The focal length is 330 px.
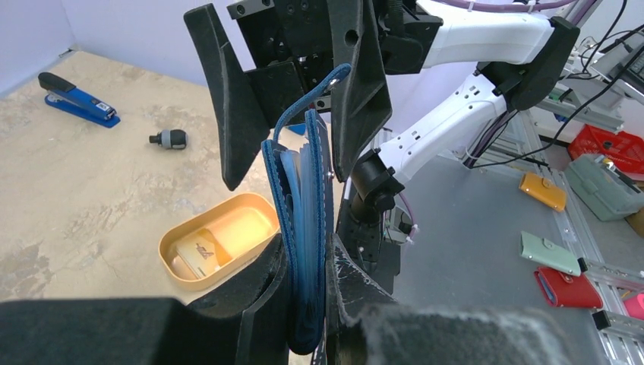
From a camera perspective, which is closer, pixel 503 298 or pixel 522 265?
pixel 503 298

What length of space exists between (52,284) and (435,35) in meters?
0.580

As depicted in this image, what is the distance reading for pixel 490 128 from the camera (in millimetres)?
746

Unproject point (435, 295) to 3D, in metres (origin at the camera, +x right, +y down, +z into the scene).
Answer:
(0.191, 0.192, 0.570)

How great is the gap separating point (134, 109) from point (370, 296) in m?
0.778

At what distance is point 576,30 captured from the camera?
15.15 inches

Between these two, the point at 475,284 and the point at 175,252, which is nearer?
the point at 175,252

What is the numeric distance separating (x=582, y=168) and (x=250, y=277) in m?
2.960

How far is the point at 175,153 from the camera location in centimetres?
64.9

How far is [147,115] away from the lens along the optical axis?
2.291 ft

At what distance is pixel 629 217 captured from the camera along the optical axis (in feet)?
7.110

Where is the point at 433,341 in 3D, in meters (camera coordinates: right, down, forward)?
(0.010, 0.015, 0.030)

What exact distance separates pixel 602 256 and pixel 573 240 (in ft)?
0.222

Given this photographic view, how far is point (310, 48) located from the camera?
8.80 inches

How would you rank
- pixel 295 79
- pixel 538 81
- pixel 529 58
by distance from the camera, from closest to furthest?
pixel 295 79
pixel 529 58
pixel 538 81

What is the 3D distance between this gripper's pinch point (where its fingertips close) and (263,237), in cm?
43.4

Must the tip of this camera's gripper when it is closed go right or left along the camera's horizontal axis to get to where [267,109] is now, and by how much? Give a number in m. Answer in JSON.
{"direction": "left", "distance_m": 0.039}

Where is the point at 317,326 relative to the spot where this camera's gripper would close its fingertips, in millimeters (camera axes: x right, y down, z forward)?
(5, 19, -47)

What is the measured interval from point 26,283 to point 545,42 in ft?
2.448

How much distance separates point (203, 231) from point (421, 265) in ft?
1.284

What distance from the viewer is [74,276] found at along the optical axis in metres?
0.461

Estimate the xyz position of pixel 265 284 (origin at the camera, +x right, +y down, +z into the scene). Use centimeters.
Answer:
(-1.6, 2.6, 8.7)

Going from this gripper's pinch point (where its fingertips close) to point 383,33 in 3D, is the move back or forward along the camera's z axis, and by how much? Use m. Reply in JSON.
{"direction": "forward", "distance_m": 0.139}

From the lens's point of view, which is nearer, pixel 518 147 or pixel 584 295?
pixel 584 295

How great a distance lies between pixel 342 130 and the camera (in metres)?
0.183

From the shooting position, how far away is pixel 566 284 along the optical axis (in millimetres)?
620

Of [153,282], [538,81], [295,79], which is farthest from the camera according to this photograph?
[153,282]
